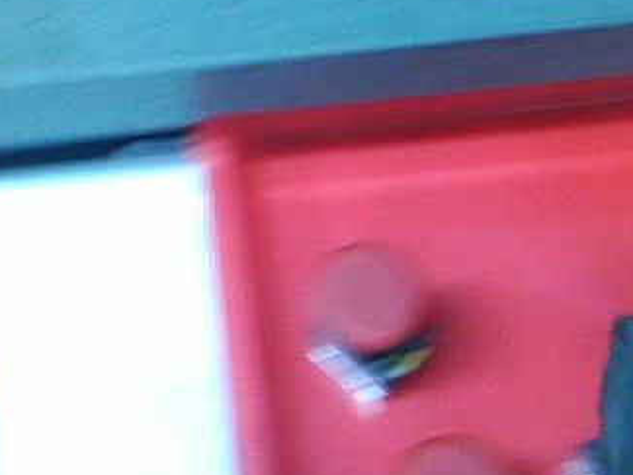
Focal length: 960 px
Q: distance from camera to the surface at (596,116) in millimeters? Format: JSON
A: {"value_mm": 435}
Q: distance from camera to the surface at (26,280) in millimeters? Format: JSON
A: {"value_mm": 417}
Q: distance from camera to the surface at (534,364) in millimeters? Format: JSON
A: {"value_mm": 398}
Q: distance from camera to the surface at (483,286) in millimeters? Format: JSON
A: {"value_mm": 410}
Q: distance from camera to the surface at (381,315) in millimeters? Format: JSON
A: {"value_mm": 328}
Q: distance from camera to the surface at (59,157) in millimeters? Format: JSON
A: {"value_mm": 437}
